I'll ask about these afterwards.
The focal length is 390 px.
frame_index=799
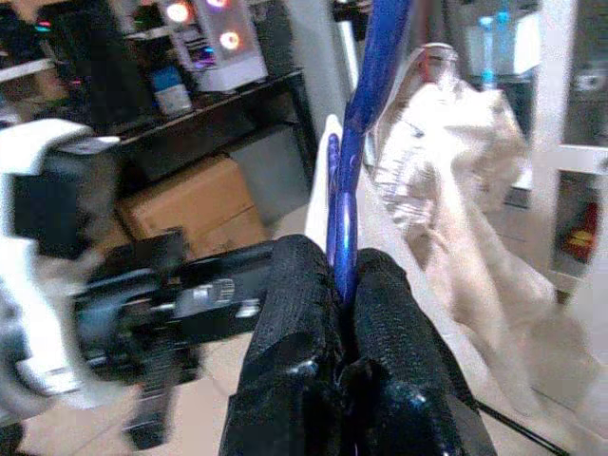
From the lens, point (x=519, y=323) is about 54.5 cm away.
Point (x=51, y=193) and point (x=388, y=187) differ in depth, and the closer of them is point (x=51, y=193).
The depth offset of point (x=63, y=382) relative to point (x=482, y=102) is -37.4 cm.
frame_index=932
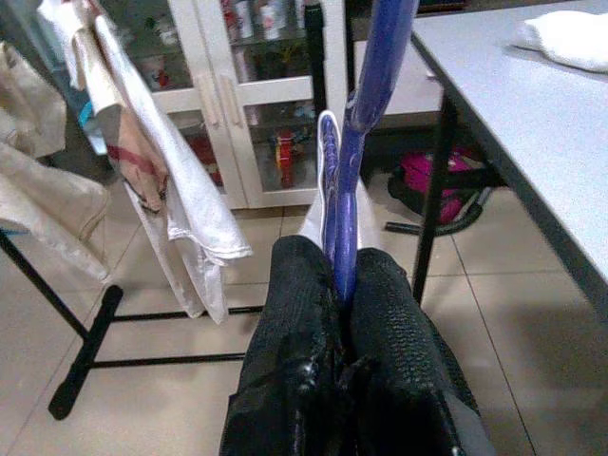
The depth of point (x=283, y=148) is 126.4 cm.
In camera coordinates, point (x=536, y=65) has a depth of 35.8 cm.
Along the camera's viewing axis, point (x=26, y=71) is 78.4 cm out.
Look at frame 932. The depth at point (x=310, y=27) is 54.9 cm.
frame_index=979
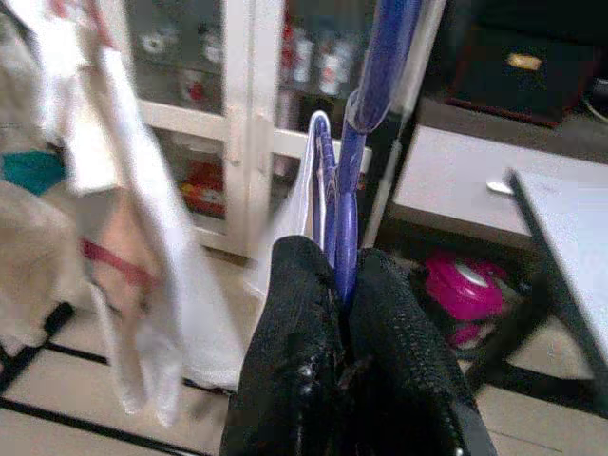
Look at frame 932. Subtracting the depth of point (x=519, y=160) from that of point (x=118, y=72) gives 21.2 cm.
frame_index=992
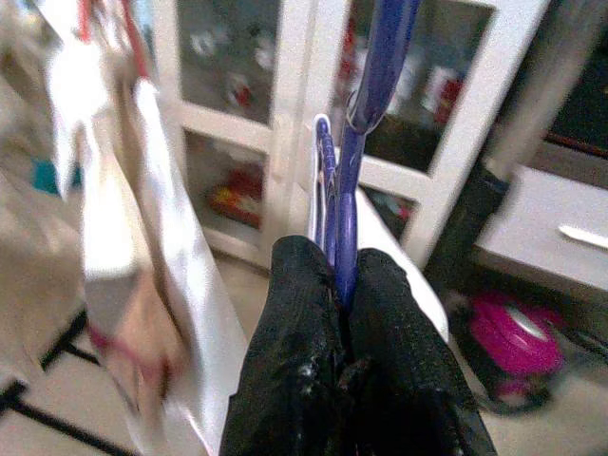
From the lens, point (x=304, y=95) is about 80.2 cm away.
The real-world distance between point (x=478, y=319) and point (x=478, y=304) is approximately 4.1 cm.
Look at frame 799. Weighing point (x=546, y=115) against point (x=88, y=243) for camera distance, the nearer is point (x=88, y=243).
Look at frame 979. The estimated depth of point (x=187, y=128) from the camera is 99.6 cm.
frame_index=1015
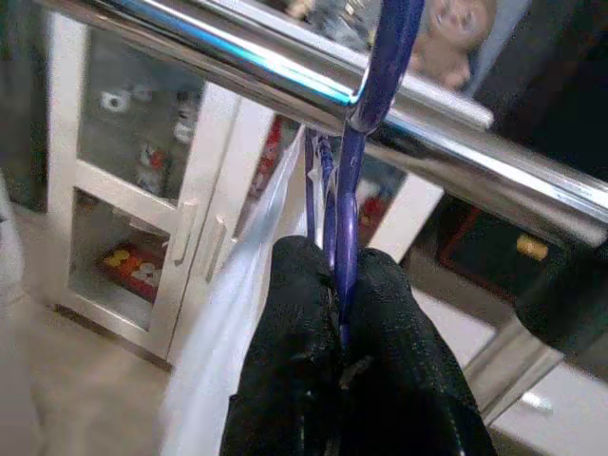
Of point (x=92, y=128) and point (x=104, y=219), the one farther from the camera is point (x=104, y=219).
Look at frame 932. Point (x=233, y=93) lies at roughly 109.7 cm from the camera.
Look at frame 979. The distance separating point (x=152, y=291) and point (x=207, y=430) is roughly 59.5 cm.
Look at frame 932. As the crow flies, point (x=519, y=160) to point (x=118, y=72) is 43.8 cm.
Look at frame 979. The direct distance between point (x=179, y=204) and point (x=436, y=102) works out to 70.3 cm.
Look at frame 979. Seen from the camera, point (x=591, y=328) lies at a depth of 23.2 cm.
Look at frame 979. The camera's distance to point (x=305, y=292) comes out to 7.0 cm.
